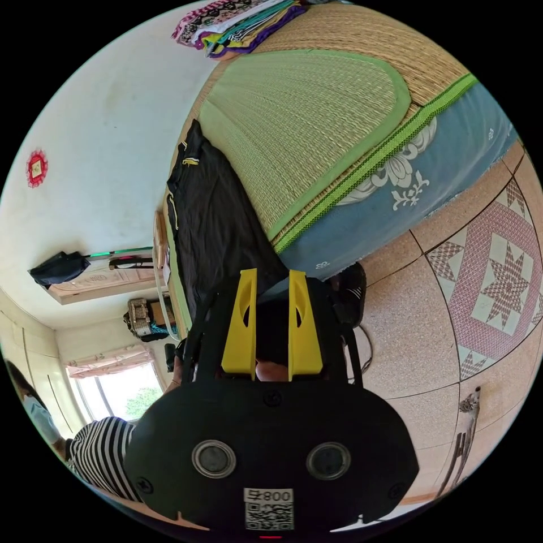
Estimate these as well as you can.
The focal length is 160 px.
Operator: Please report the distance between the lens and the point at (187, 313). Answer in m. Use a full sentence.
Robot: Looking through the camera, the point at (187, 313) is about 0.701 metres away.
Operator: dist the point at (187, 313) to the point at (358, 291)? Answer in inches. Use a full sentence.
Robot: The segment joining the point at (187, 313) and the point at (358, 291) has a length of 30.3 inches.
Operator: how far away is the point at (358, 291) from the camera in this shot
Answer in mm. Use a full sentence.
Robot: The range from the camera to the point at (358, 291) is 542 millimetres.
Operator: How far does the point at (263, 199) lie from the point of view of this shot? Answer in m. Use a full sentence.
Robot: Along the camera's viewing axis, the point at (263, 199) is 0.189 metres out.
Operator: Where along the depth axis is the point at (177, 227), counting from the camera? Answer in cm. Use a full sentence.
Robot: In this image, the depth of the point at (177, 227) is roughly 61.2 centimetres.
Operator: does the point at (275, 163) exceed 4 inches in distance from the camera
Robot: yes
